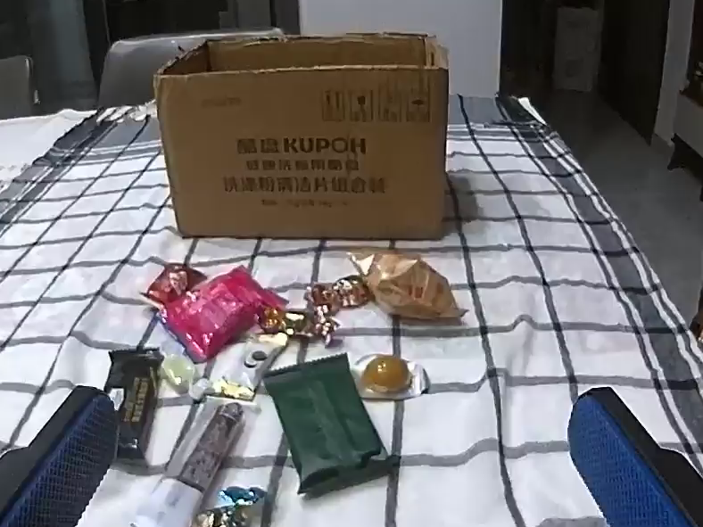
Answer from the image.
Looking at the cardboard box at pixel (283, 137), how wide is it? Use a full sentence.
The true width of the cardboard box at pixel (283, 137) is 8.9 inches.
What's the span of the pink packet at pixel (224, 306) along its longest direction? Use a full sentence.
The length of the pink packet at pixel (224, 306) is about 2.7 inches.
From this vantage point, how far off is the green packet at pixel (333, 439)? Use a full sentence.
From the lens, the green packet at pixel (333, 439) is about 10.7 inches away.
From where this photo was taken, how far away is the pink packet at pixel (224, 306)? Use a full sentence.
The depth of the pink packet at pixel (224, 306) is 14.2 inches.
